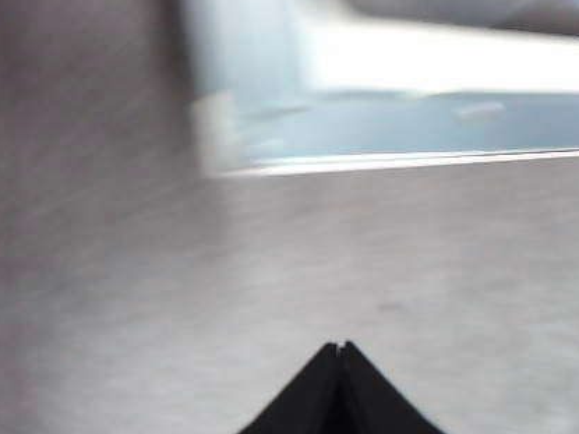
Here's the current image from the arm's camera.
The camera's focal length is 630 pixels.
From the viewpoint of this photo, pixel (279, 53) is 15.3 centimetres away.
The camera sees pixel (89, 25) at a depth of 17.8 centimetres.
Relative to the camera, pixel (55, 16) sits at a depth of 17.4 centimetres.
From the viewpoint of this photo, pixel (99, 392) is 17.2 centimetres away.
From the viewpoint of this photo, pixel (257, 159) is 14.8 centimetres away.
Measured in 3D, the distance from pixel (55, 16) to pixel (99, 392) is 10.0 centimetres.
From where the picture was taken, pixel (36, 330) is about 16.6 centimetres away.
